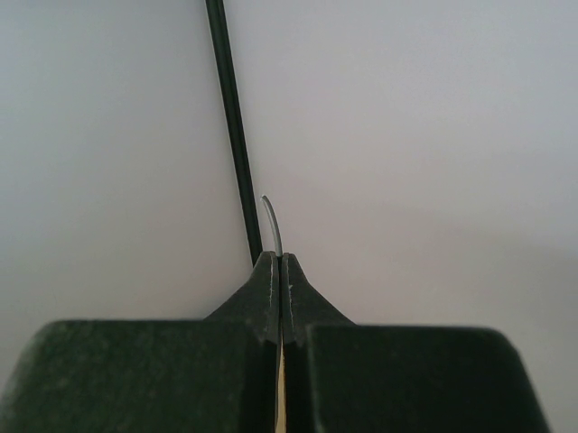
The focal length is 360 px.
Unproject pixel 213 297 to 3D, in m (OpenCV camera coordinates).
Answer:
(-0.192, 0.239, 1.015)

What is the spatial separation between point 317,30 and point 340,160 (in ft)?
0.793

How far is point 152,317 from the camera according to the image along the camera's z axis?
35.56 inches

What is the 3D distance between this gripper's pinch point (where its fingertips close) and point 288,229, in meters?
0.804

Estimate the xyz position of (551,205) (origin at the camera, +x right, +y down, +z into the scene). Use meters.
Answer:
(0.358, -0.011, 0.450)

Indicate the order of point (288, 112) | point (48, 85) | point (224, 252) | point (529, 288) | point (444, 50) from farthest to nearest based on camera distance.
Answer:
point (224, 252) > point (288, 112) > point (48, 85) > point (529, 288) > point (444, 50)

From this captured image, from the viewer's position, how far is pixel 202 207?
2.997 ft

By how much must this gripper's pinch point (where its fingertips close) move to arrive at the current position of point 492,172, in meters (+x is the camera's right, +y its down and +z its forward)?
(0.309, -0.077, 0.342)

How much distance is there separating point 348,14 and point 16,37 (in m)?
0.558

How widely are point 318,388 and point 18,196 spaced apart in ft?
2.605

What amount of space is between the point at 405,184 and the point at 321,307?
571 millimetres

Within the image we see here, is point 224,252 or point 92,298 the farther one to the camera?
point 224,252

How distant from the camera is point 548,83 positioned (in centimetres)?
40.5

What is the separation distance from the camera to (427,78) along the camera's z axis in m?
0.514

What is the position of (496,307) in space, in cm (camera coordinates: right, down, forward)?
(35.7, 15.4, 56.6)

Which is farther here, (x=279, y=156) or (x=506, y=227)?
(x=279, y=156)

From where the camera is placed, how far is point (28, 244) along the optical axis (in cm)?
68.7

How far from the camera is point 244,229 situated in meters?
1.021

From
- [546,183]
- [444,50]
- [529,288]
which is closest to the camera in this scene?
[546,183]

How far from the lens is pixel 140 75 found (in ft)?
2.421

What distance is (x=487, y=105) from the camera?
0.464m

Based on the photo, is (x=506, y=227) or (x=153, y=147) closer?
(x=506, y=227)

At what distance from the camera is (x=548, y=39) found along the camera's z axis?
39.2 cm

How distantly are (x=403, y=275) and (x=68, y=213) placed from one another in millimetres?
686

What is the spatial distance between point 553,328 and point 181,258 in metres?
0.780

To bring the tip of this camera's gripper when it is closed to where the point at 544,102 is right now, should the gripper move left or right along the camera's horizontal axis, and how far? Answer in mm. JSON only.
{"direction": "right", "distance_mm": 327}

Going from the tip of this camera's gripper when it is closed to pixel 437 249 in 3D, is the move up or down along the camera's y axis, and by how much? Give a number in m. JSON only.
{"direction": "down", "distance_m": 0.045}
